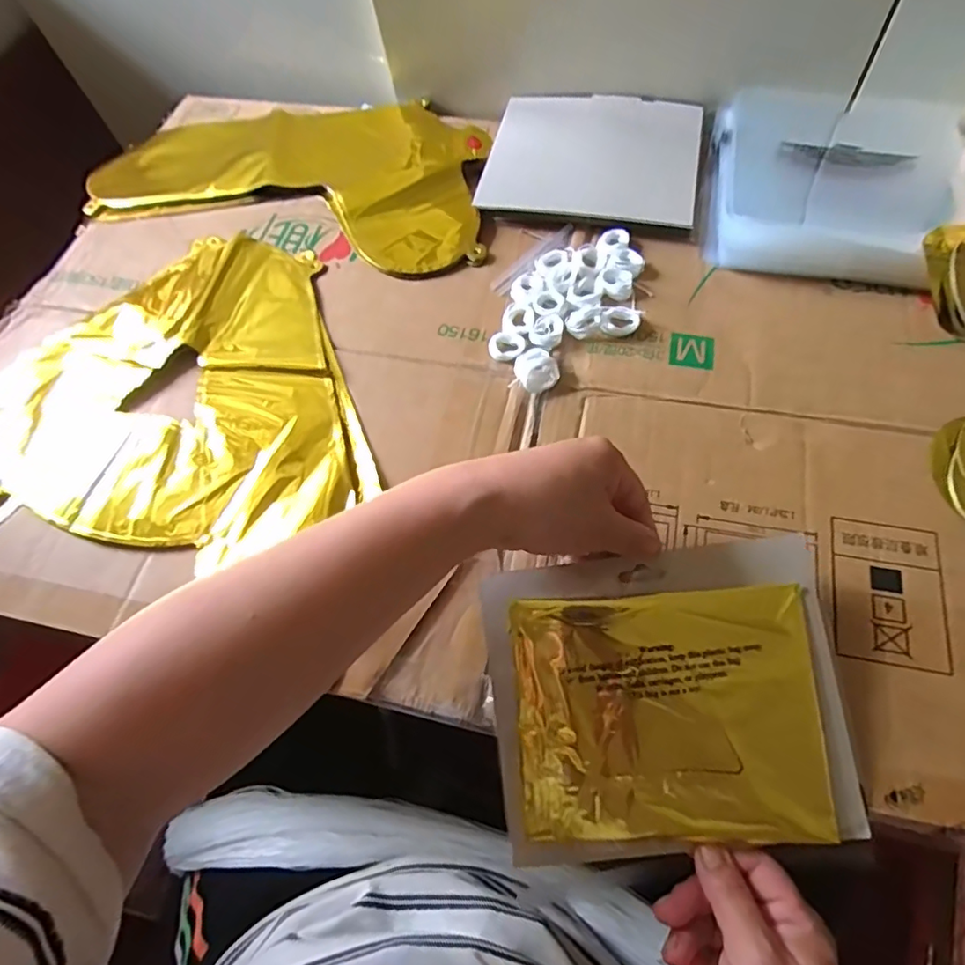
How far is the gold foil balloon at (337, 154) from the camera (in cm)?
55.7
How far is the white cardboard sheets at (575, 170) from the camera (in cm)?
54.4
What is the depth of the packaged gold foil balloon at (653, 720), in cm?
32.2
